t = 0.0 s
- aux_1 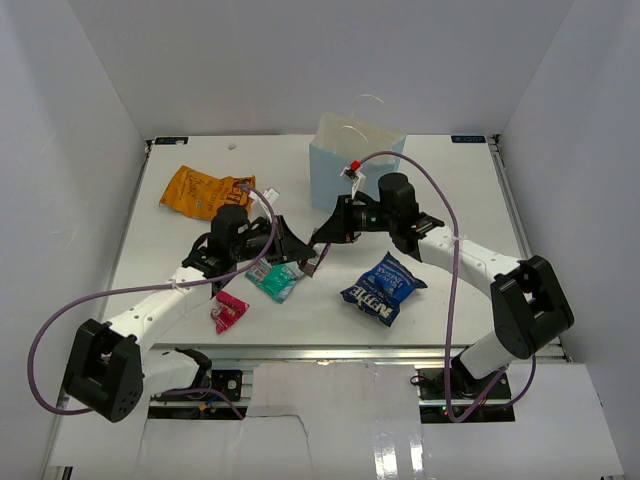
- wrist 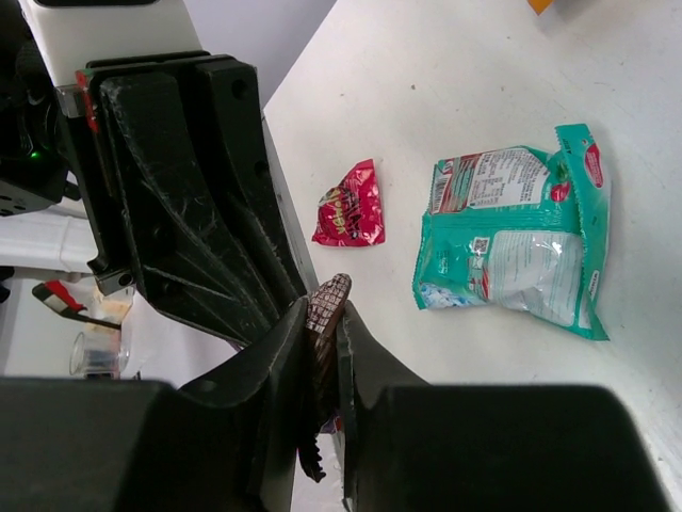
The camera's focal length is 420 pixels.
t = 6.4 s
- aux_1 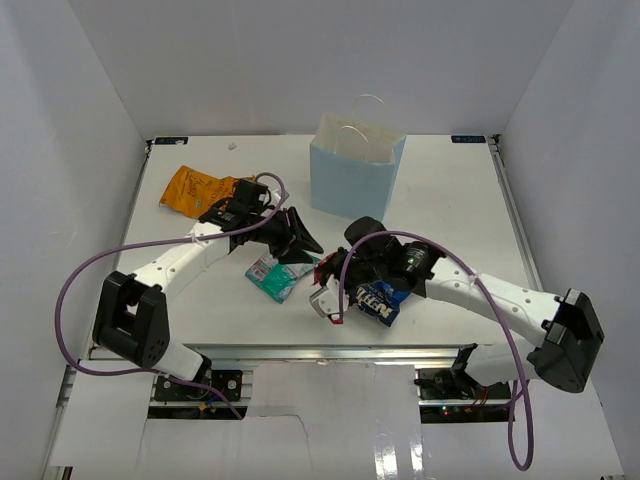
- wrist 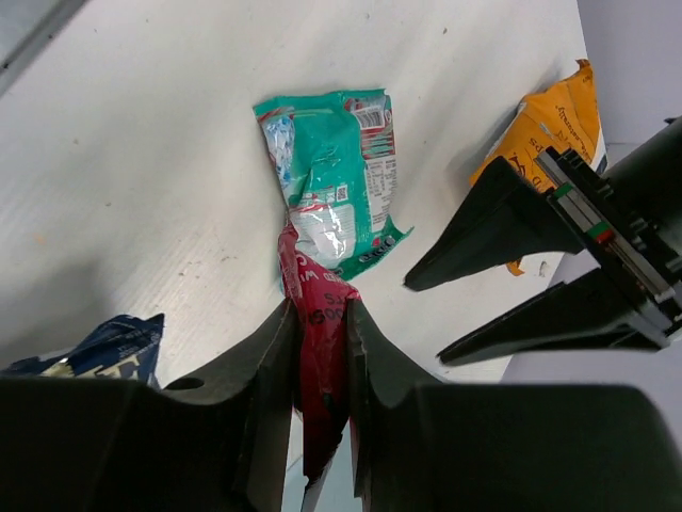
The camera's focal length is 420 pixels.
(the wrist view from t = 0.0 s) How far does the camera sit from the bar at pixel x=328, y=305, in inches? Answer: 5.1 in
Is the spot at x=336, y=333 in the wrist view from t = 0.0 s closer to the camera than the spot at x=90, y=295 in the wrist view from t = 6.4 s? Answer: Yep
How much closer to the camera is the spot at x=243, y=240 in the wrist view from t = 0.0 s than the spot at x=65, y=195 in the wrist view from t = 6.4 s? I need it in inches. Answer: 2.2 in
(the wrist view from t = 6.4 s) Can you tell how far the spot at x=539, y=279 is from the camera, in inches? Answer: 27.4 in
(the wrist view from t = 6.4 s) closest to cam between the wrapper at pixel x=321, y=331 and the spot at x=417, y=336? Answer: The wrapper at pixel x=321, y=331
